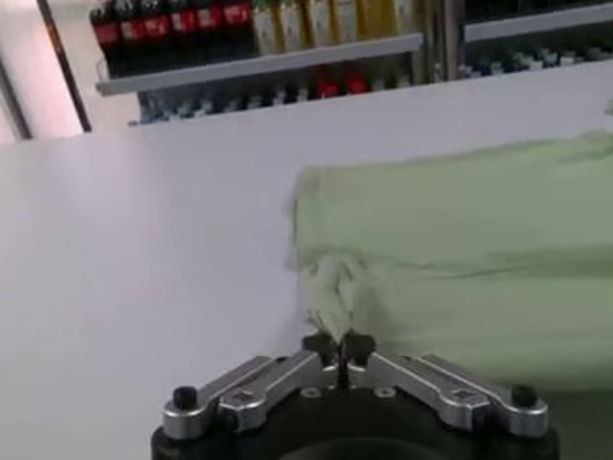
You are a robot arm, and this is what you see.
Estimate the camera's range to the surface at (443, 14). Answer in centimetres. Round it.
120

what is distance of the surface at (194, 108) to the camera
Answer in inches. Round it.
61

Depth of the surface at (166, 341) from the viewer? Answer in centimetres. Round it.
33

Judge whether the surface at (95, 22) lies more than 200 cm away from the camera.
No.

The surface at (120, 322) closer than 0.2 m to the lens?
No.

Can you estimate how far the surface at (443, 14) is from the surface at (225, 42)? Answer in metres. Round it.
0.56

